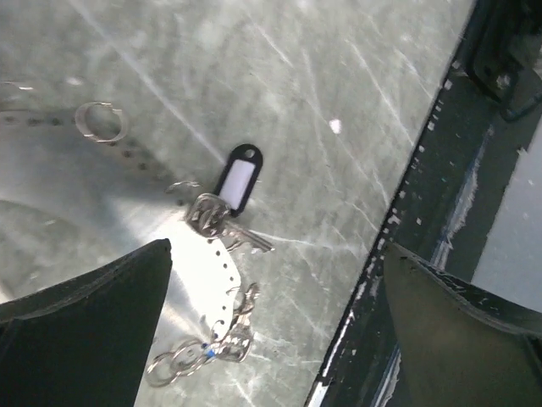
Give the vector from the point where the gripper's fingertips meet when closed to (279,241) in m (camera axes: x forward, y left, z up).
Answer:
(0.102, -0.004, -0.007)

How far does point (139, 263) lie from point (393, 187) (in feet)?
0.710

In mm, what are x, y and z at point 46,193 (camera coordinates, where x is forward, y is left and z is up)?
(196, 117, 5)

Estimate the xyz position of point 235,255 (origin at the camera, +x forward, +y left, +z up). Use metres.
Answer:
(0.240, 0.022, -0.034)

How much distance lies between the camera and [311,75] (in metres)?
0.246

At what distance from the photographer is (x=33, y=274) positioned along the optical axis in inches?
7.79

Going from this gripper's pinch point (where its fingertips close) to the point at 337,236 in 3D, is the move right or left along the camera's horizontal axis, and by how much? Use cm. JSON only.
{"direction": "right", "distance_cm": 4.7}

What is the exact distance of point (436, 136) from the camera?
11.51 inches

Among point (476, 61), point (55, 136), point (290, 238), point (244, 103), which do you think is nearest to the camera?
point (55, 136)

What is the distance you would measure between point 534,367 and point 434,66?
0.283 metres

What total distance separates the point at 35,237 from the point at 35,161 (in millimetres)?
40

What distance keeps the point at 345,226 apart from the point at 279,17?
0.150 meters

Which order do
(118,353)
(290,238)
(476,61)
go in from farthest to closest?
(476,61) → (290,238) → (118,353)

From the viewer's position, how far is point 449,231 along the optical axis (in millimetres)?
308

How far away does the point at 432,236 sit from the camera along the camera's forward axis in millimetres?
302

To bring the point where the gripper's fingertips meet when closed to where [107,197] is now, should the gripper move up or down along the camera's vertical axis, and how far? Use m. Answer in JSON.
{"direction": "up", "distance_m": 0.022}

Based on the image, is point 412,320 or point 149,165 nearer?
point 412,320

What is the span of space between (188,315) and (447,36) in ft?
0.949

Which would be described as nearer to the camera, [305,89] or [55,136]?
[55,136]

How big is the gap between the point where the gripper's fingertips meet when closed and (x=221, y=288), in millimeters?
103

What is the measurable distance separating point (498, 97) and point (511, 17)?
0.222 feet

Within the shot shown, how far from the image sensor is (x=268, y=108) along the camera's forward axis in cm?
23.7

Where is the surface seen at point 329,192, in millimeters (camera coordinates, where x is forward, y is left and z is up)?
(262, -43, 8)

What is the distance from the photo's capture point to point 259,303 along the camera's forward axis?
251 millimetres

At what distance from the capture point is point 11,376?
6.7cm

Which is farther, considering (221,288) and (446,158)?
(446,158)

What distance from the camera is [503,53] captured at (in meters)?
0.302
